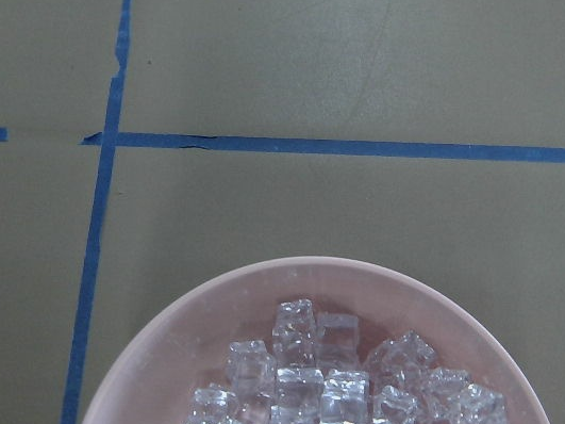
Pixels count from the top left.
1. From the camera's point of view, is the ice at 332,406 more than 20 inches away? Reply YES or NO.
NO
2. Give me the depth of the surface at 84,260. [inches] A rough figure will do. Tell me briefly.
Maybe 13 inches.
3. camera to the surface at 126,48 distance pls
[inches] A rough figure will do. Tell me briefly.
It's 14 inches away.
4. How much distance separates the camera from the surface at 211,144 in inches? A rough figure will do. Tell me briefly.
It's 13 inches away.
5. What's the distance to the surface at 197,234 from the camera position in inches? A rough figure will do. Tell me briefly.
That's 13 inches.
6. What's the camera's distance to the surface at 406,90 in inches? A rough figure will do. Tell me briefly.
Estimated at 13 inches.
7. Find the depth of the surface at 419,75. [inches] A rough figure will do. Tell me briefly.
13 inches.
